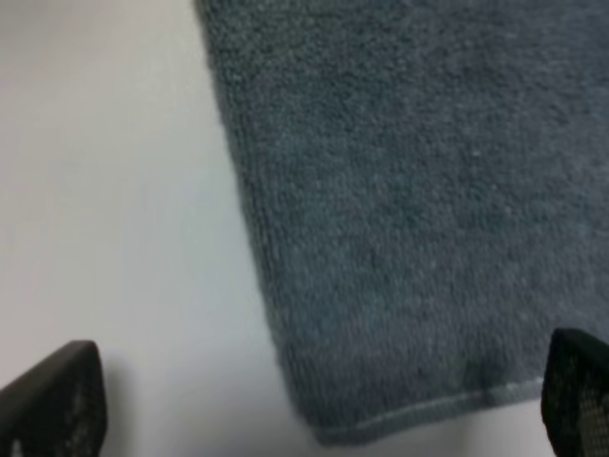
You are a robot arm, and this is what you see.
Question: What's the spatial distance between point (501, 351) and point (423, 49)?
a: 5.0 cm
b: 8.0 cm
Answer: b

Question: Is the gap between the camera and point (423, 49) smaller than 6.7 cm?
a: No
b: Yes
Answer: a

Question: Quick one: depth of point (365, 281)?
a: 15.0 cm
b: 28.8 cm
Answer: a

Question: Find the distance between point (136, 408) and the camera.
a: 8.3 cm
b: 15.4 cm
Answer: b

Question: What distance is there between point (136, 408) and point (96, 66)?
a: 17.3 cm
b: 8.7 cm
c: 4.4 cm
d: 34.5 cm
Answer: b

